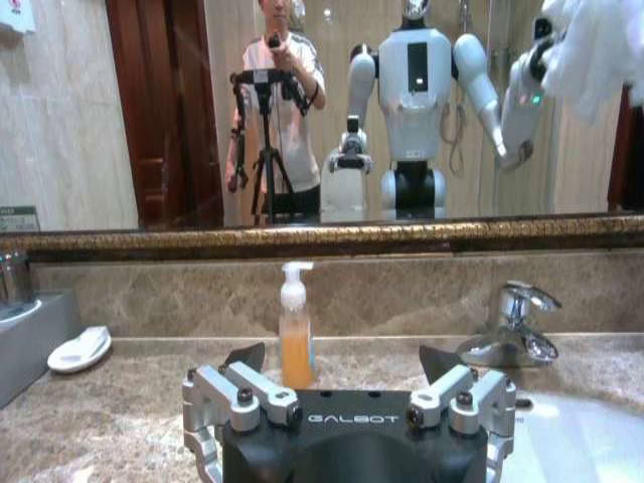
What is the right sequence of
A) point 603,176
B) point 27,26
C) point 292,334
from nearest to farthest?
point 292,334 < point 27,26 < point 603,176

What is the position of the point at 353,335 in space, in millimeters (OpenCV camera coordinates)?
(47, 116, 560)

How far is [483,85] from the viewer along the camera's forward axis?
89.5 cm

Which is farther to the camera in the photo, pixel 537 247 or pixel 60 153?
pixel 60 153

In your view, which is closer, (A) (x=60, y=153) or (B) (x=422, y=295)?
(B) (x=422, y=295)

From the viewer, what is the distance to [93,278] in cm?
60.4

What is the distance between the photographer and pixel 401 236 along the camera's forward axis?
1.622ft

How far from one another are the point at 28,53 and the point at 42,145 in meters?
0.169

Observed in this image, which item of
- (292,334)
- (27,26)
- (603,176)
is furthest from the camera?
(603,176)

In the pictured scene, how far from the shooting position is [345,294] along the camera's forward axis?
0.545 m

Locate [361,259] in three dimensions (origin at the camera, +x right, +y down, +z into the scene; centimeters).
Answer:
(5.7, 1.7, 52.5)

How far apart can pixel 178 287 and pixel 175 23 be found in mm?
1588

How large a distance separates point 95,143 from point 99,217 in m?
0.177

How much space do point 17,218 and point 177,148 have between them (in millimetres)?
1295

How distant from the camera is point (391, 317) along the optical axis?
0.545m

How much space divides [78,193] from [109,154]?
0.171 meters

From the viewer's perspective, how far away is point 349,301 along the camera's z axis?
0.547m

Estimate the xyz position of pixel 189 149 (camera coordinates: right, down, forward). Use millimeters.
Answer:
(-773, -408, 1859)

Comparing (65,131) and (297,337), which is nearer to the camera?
(297,337)

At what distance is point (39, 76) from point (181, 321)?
27.38 inches

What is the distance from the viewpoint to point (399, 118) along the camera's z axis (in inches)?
37.40

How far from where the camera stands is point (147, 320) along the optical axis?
610 millimetres

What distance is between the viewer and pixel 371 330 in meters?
0.554
